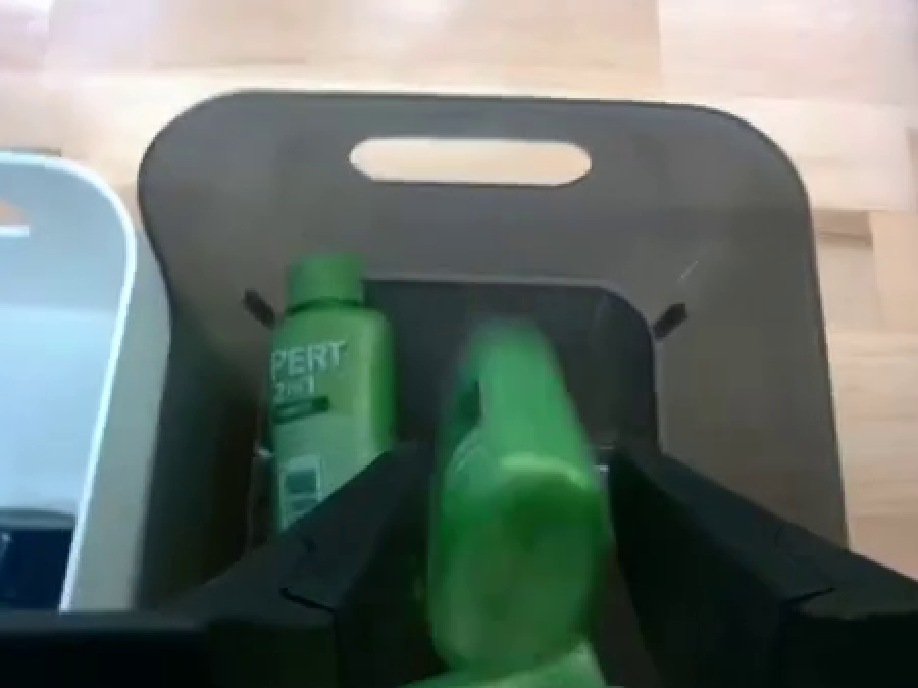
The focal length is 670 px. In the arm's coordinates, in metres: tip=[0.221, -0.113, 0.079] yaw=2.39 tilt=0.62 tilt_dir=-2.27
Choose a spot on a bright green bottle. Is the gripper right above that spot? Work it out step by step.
Bright green bottle: at (511, 501)
Going straight down, the gripper lands at: (532, 480)
Gap right in the image ≈ -0.004 m
Gap up in the image ≈ -0.005 m
Image right, in the arm's axes = (cos(yaw), sin(yaw)) = (cos(2.39), sin(2.39)) = (-0.731, 0.683)
Image up, in the arm's axes = (-sin(yaw), cos(yaw)) = (-0.683, -0.731)
Move = gap right × image right + gap up × image up = -0.004 × (-0.731, 0.683) + (-0.005) × (-0.683, -0.731) = (0.006, 0.001) m
Target = tip + move = (0.221, -0.113) + (0.006, 0.001) = (0.227, -0.112) m
Length of the move = √(0.006² + 0.001²) = 0.006 m
Lined up (within 0.02 m)? 0.006 < 0.02, so yes
